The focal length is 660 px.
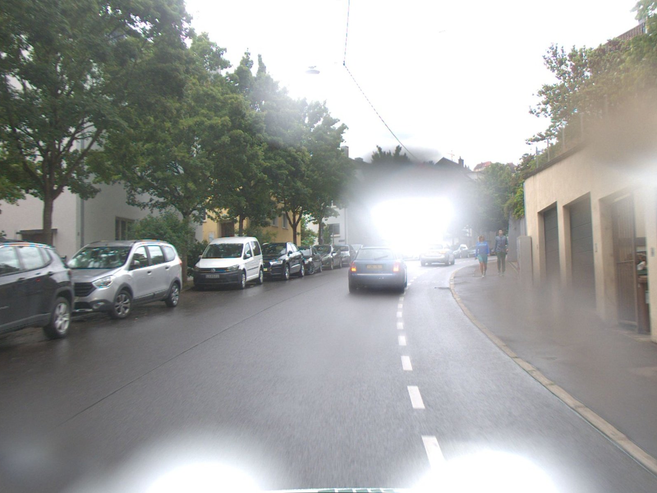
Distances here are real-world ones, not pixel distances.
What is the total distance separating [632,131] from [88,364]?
8861 millimetres

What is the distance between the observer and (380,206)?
2509 inches

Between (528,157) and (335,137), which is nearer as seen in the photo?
(335,137)

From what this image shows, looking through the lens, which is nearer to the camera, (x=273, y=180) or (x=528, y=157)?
(x=273, y=180)

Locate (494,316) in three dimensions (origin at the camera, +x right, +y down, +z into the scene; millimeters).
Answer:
(3458, 1392, 13780)

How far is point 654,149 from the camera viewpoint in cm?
976

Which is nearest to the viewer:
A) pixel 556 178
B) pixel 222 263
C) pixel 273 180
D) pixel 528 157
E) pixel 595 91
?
pixel 556 178

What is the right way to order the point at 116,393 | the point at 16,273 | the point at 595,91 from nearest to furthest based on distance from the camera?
the point at 116,393
the point at 16,273
the point at 595,91

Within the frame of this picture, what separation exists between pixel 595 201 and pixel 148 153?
16.2m

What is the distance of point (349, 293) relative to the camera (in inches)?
784

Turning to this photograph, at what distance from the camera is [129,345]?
10074mm

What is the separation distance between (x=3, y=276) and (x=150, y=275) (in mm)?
6246

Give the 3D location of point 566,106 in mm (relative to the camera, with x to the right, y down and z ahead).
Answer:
(14496, -8105, 40086)

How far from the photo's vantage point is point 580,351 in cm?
933

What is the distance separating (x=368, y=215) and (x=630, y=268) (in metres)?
53.4

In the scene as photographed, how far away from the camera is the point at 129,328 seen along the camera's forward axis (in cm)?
1235

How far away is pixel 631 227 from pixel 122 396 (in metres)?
9.01

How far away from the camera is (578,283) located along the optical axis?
48.4ft

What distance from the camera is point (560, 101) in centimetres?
4049

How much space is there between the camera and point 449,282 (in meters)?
24.3

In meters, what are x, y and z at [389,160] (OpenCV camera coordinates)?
(5.84, -7.92, 63.98)

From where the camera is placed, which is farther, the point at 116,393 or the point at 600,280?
the point at 600,280

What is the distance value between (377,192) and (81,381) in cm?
5669
